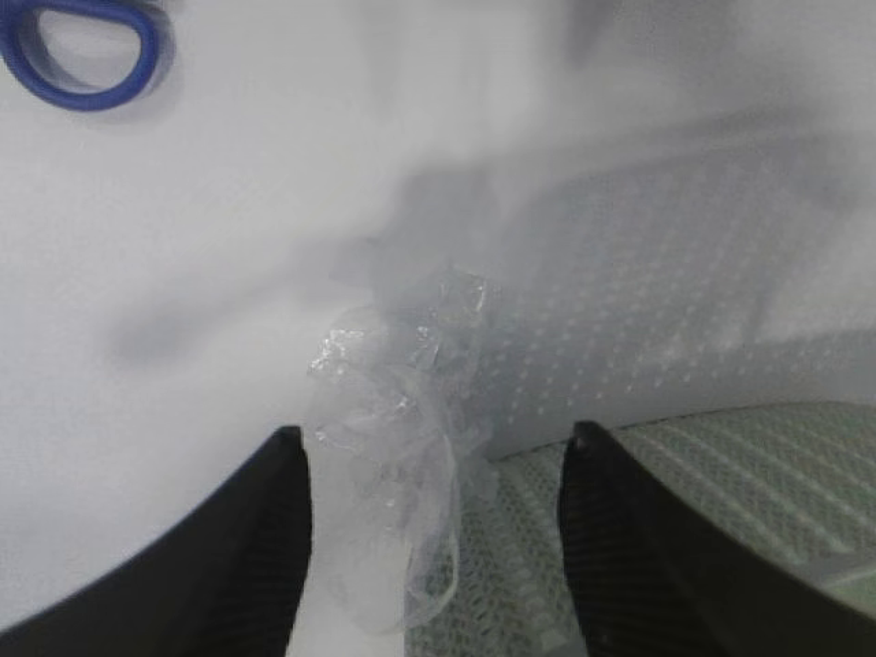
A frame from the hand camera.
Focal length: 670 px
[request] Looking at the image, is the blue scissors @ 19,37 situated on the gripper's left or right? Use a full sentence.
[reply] Relative to the gripper, the blue scissors @ 19,37 is on the left.
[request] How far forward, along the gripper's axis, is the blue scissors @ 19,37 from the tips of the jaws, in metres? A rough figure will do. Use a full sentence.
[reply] For the fingertips to be even with the blue scissors @ 19,37, the arm must advance 0.07 m.
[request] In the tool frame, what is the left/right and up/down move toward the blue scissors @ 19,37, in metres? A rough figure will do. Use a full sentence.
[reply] In the gripper frame, pointing the fingers straight at the blue scissors @ 19,37 calls for a shift of 0.10 m left and 0.06 m up.
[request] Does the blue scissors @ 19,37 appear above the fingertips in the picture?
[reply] Yes.
